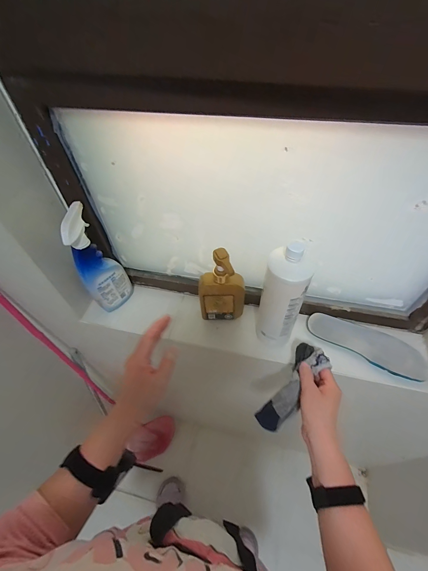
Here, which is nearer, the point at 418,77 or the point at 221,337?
the point at 418,77

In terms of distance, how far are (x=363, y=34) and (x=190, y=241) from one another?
1.340ft

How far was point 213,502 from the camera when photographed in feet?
3.900

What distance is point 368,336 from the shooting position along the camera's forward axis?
58.7 cm

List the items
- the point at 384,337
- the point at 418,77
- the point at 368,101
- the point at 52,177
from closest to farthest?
the point at 418,77 → the point at 368,101 → the point at 52,177 → the point at 384,337

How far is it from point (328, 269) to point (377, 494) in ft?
4.409

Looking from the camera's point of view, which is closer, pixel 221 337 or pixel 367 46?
pixel 367 46

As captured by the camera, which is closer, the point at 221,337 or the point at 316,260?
the point at 316,260

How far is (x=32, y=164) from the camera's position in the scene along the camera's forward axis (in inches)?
21.27

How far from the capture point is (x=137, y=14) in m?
0.293

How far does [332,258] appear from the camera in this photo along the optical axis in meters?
0.507

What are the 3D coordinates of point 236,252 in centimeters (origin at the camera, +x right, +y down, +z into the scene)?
(4.6, -6.9, 56.3)

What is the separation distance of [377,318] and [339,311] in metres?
0.089

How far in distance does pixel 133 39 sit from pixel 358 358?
0.643 m

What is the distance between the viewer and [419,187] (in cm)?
38.2

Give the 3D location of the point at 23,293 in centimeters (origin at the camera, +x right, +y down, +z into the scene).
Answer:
(-48.1, 1.9, 67.6)

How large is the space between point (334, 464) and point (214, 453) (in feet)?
3.477

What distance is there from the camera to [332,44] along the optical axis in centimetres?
37.7

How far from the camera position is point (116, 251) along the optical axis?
0.617 meters

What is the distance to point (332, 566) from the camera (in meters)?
0.334

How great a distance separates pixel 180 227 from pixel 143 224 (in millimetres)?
77

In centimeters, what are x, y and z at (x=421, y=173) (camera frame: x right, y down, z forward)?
(28.9, -15.7, 37.2)

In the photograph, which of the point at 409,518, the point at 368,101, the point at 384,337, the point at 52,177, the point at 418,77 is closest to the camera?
the point at 418,77
